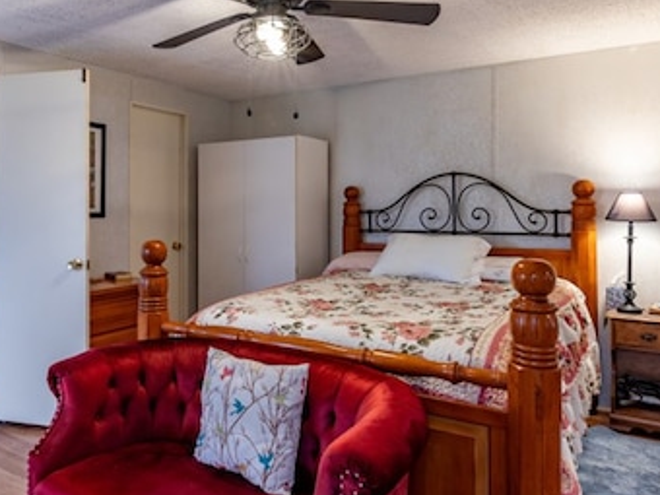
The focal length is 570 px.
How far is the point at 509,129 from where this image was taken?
13.9 ft

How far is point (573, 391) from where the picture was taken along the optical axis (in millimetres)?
2792

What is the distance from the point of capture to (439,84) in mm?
4436

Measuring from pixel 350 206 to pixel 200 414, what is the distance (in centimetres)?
287

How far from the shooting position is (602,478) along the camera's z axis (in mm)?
3045

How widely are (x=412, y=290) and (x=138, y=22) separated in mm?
2233

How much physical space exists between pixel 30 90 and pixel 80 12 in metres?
0.73

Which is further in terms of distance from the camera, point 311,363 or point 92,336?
point 92,336

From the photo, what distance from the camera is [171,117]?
4.80m

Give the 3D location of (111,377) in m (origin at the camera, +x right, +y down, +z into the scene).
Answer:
(-0.80, 0.47, 2.01)

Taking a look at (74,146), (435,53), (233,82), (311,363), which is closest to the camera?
(311,363)

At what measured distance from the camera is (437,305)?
2973 mm

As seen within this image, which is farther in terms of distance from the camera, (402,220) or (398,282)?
(402,220)

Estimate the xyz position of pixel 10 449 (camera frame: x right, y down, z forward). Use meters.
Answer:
(-1.79, 1.13, 3.04)

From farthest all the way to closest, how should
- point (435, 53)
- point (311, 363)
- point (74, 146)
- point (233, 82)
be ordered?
1. point (233, 82)
2. point (435, 53)
3. point (74, 146)
4. point (311, 363)

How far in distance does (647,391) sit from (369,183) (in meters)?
2.31

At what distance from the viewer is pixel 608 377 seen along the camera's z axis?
160 inches

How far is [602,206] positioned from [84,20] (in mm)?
3495

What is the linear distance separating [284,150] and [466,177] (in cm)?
140

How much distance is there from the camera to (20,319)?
11.0 feet

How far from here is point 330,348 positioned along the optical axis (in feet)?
7.22

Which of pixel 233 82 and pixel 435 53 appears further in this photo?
pixel 233 82

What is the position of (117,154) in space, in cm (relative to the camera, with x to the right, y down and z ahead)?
(-165, -72, 415)
